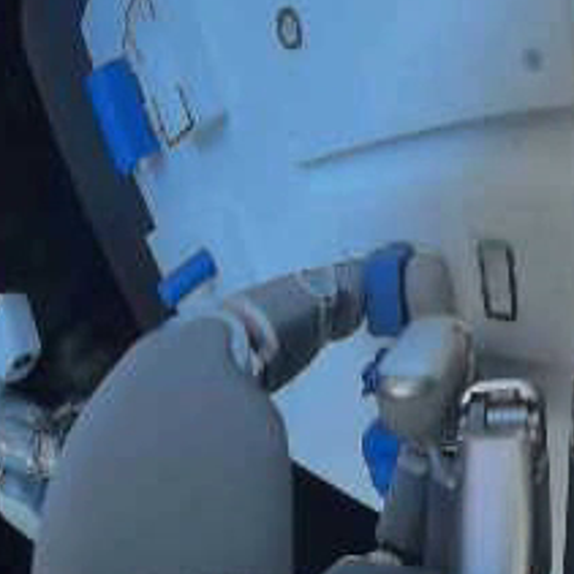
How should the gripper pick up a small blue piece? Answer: Close the fingers gently around its opposite sides and lift it straight up.
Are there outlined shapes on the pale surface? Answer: Yes, there are.
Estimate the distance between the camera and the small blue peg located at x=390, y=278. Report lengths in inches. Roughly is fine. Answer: Roughly 5 in.
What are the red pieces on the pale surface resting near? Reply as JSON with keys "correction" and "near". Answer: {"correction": "the pieces are blue, not red", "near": "the edge of the surface and the robotic fingers"}
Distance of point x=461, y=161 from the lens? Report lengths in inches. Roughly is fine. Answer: Around 4 in.
